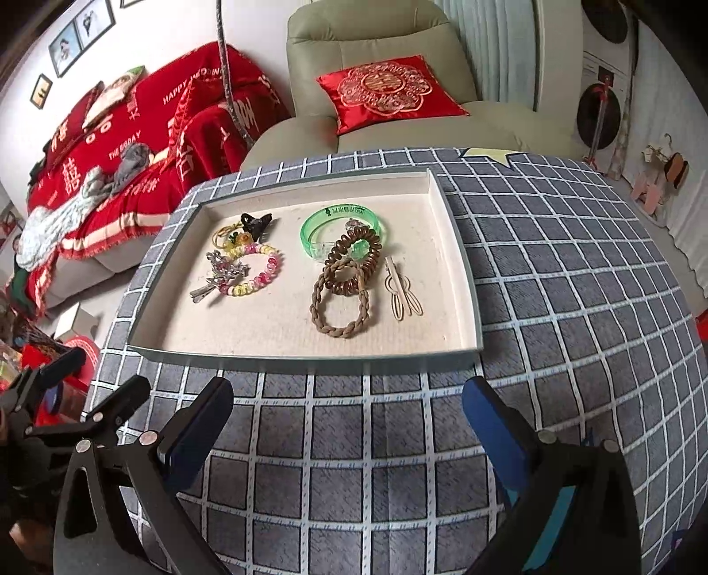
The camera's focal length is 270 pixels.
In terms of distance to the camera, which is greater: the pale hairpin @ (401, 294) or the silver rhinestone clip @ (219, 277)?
the silver rhinestone clip
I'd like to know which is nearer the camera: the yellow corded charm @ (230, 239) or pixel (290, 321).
pixel (290, 321)
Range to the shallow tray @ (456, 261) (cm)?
20.0 centimeters
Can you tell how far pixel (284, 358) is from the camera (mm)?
160 millimeters
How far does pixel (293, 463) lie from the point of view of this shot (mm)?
153 millimeters
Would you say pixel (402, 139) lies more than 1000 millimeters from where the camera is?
no
